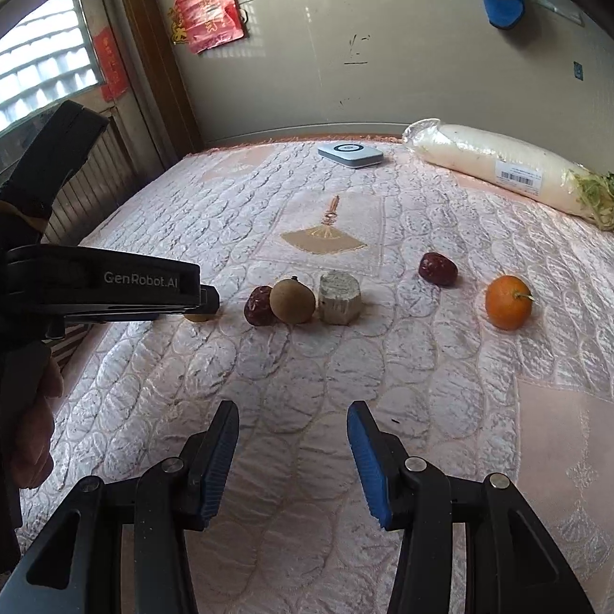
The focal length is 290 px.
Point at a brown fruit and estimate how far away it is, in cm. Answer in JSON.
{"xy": [292, 301], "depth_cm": 16.6}
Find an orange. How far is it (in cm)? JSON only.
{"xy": [510, 299], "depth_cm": 13.0}
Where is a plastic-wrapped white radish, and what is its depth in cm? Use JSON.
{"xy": [483, 158], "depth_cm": 23.3}
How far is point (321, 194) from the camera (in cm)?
28.9
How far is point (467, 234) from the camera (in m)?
0.208
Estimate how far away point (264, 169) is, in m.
0.371
